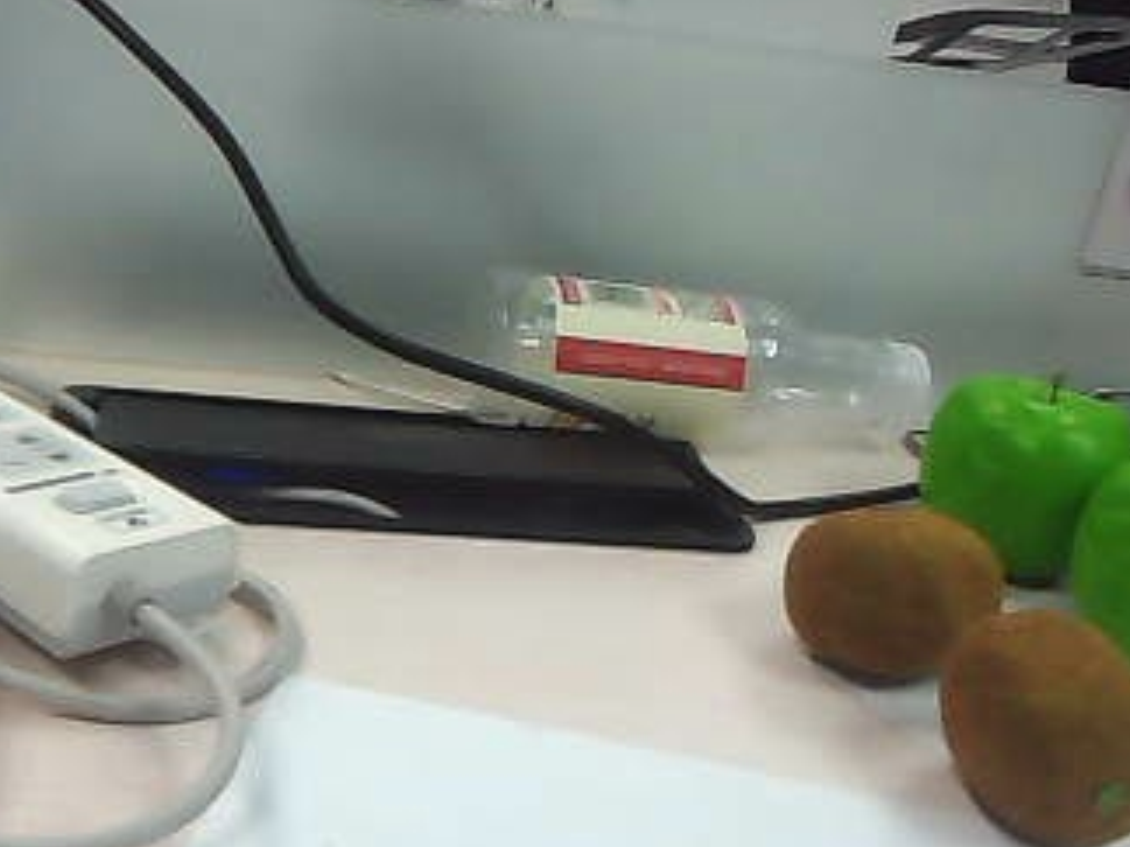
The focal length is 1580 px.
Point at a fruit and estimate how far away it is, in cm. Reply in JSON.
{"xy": [879, 582], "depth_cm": 49.8}
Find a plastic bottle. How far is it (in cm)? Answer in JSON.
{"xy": [708, 365], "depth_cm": 65.4}
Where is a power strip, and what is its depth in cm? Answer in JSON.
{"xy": [47, 523], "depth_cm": 44.3}
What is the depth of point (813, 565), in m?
0.51
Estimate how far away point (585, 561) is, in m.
0.57
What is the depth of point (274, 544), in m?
0.55
